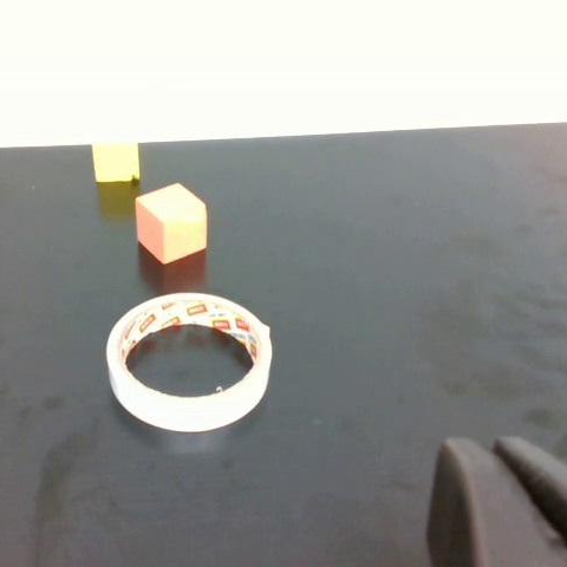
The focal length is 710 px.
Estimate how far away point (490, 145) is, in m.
0.626
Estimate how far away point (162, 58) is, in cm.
60.5
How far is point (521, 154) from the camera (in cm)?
61.8
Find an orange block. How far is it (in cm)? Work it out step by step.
Pixel: (171, 215)
Edges: (160, 189), (183, 255)
Size in pixels = sqrt((183 - 160)^2 + (255 - 189)^2) = 70 px
Actual size: about 4.9 cm
Distance = focal length * actual size / size in pixels = 710 * 4.9 / 70 = 49.7 cm
